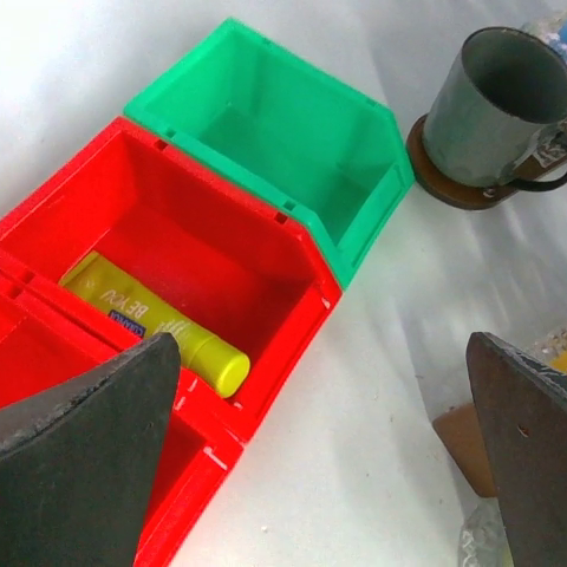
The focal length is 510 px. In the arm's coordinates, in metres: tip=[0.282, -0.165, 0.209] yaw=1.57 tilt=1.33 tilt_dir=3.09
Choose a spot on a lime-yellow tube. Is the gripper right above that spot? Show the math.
Lime-yellow tube: at (95, 280)
Going straight down, the gripper lands at: (262, 449)
Gap right in the image ≈ -0.117 m
Gap up in the image ≈ 0.103 m
Image right, in the arm's axes = (cos(yaw), sin(yaw)) = (cos(1.57), sin(1.57)) = (0.001, 1.000)
Image up, in the arm's axes = (-sin(yaw), cos(yaw)) = (-1.000, 0.001)
Move = gap right × image right + gap up × image up = -0.117 × (0.001, 1.000) + 0.103 × (-1.000, 0.001) = (-0.103, -0.117) m
Target = tip + move = (0.282, -0.165) + (-0.103, -0.117) = (0.179, -0.282) m
Length of the move = √((-0.103)² + (-0.117)²) = 0.156 m
Lined up (within 0.02 m)? 0.156 ≥ 0.02, so no
